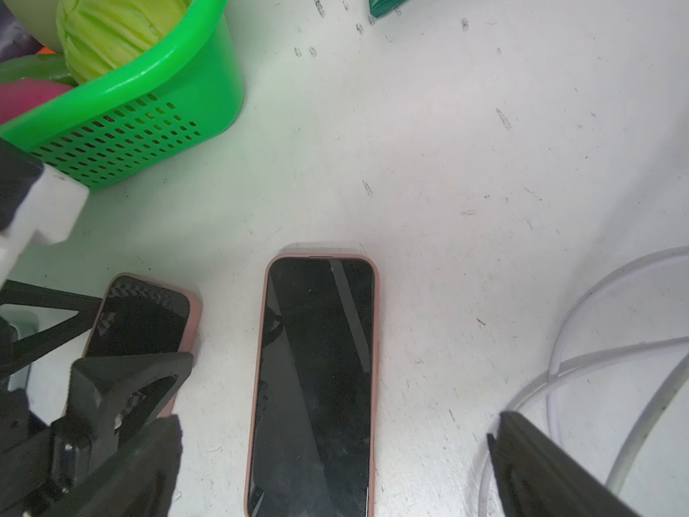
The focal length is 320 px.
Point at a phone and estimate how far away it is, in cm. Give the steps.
Pixel: (315, 388)
Edge pixels: (255, 384), (376, 388)
Apparent span = √((376 − 255)² + (388 − 384)²) = 121 px
Real span ≈ 7.1 cm
Depth = focal length × real span ÷ apparent span = 320 × 7.1 ÷ 121 = 18.8 cm
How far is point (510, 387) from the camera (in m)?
0.175
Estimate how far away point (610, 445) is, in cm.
16.0
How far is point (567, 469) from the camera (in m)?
0.067
